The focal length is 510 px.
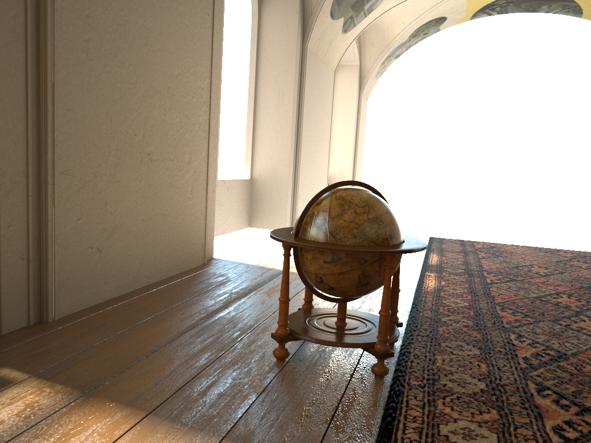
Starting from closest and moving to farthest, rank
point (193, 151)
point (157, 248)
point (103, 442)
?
point (103, 442) < point (157, 248) < point (193, 151)

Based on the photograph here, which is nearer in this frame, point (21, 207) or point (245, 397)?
point (245, 397)

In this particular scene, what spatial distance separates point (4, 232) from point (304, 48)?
8.86m

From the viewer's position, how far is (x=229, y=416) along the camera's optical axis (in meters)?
3.12

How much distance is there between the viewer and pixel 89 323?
4.63 metres

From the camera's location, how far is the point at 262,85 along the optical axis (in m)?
11.5

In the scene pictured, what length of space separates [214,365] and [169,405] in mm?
685

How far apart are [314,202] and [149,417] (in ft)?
6.32

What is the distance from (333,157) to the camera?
19.2 m

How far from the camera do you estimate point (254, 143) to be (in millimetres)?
11727

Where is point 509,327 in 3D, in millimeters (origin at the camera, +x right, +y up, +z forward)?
(2176, -979, 5206)

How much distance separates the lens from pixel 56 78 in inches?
173

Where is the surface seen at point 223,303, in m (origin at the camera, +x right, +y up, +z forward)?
(-0.78, -0.78, 5.56)

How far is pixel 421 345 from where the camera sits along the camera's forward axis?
14.9 ft

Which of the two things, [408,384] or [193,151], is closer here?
[408,384]

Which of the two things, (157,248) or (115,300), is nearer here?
(115,300)

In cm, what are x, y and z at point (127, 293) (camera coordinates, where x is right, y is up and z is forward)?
(-188, -69, 572)

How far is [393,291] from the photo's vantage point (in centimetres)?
450

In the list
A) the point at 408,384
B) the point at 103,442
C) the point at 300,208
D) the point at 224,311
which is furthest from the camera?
the point at 300,208

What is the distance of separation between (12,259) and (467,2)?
1696 cm

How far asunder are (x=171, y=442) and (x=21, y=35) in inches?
135

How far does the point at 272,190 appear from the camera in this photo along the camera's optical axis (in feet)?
38.5

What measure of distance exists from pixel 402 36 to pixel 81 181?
1554 centimetres
